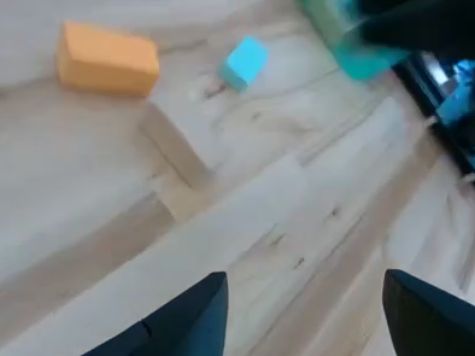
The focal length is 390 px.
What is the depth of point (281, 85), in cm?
41.1
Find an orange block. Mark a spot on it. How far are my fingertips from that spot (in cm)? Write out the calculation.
Where the fingertips would meet: pixel (305, 290), depth ≈ 11.0 cm
Orange block: pixel (105, 58), depth ≈ 25.4 cm
Ahead = object depth - fingertip depth = 25.4 - 11.0 = 14.4 cm
Right of the fingertips ≈ -11.7 cm
Down from the fingertips ≈ -12.6 cm
Straight-line distance = sqrt(ahead^2 + right^2 + down^2) = sqrt(14.4^2 + (-11.7)^2 + (-12.6)^2) = 22.4 cm
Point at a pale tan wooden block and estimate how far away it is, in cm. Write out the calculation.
Location: (175, 126)
Opposite edges: (163, 153), (204, 120)
Apparent size = sqrt((204 - 163)^2 + (153 - 120)^2) = 53 px
Actual size ≈ 4.0 cm
Depth = focal length * actual size / apparent size = 390 * 4.0 / 53 = 29.4 cm
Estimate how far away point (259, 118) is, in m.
0.371
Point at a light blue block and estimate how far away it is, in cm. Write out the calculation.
Location: (242, 65)
Opposite edges: (232, 51), (257, 74)
Apparent size = sqrt((257 - 232)^2 + (74 - 51)^2) = 34 px
Actual size ≈ 3.0 cm
Depth = focal length * actual size / apparent size = 390 * 3.0 / 34 = 34.4 cm
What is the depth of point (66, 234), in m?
0.229
